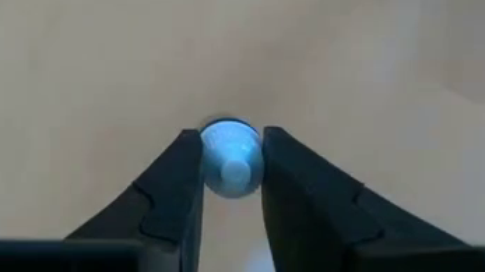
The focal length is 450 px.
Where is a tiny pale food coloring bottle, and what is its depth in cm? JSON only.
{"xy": [229, 161], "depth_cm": 9.8}
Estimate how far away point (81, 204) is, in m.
0.219
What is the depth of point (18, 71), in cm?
22.6
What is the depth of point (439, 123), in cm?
21.8
